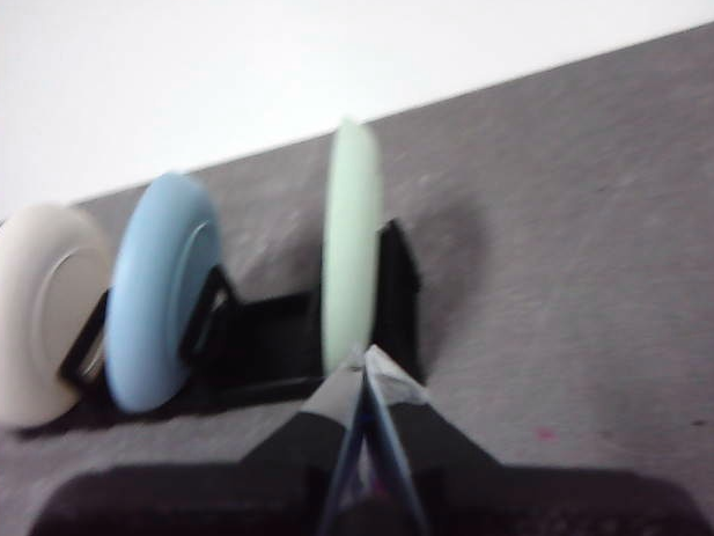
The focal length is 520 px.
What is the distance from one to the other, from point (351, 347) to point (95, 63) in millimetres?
659

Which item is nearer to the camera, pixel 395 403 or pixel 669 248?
pixel 395 403

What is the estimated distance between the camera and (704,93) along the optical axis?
0.536 m

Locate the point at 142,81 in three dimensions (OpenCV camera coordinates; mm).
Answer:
(-309, -270, 761)

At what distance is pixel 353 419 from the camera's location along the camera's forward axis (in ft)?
0.326

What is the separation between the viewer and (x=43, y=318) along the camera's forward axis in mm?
443

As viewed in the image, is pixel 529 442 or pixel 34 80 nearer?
pixel 529 442

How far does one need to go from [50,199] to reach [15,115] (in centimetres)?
16.2

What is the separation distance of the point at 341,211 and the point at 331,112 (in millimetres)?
510

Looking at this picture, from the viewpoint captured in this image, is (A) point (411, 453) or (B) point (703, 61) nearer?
(A) point (411, 453)

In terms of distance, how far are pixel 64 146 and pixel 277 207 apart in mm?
426

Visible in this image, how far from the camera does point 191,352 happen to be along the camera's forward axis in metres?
0.423

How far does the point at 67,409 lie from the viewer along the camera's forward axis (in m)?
0.483

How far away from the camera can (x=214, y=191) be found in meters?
0.768

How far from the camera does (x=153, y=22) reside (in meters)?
0.704

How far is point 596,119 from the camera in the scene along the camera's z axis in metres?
0.569

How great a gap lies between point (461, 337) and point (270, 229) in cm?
31.0

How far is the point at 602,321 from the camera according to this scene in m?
0.386

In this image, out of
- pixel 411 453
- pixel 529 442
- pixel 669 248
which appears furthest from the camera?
pixel 669 248

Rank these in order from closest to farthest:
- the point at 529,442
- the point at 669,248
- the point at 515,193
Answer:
the point at 529,442, the point at 669,248, the point at 515,193

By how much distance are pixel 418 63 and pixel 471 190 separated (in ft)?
0.812

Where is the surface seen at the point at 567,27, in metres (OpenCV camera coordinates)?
(0.266, -0.305, 0.657)

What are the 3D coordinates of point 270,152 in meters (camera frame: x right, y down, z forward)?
(-0.133, -0.178, 0.803)
